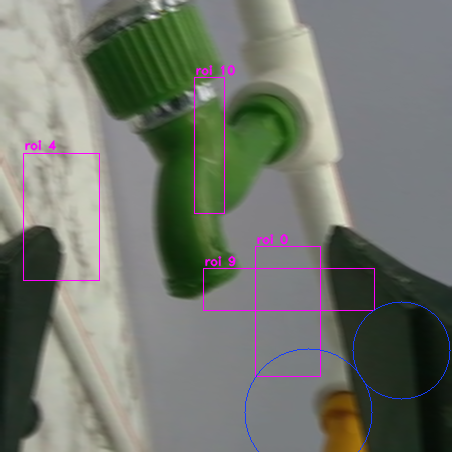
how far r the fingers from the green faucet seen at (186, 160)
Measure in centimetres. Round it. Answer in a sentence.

Distance from the claw tips to the green faucet seen at (186, 160) is estimated at 2 cm.

